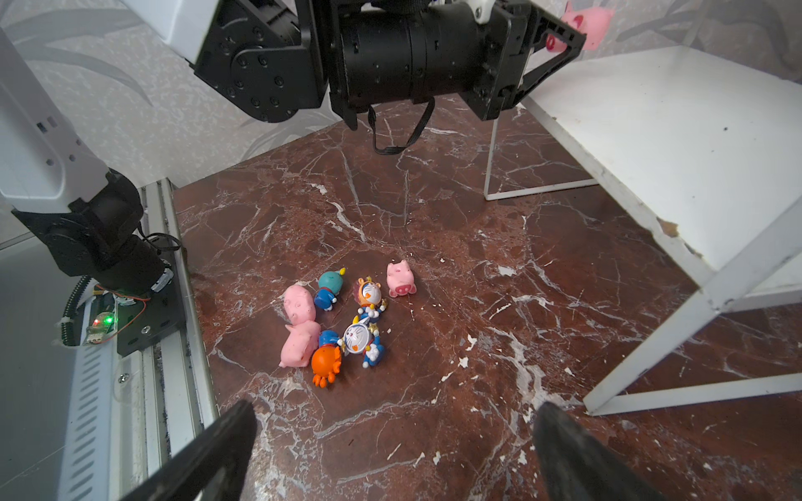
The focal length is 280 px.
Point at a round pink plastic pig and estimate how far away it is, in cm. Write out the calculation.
Pixel: (399, 274)
Edges: (396, 263), (403, 294)
Apparent span = √((403 - 396)² + (294 - 263)²) = 32 px
Actual span ≈ 3.9 cm
Distance = focal length × actual span / apparent span = 280 × 3.9 / 32 = 34.1 cm
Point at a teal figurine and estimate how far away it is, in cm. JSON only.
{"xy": [330, 282], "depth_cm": 33.6}
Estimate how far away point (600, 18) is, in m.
0.237
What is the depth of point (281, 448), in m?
0.251
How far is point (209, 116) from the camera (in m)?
0.600
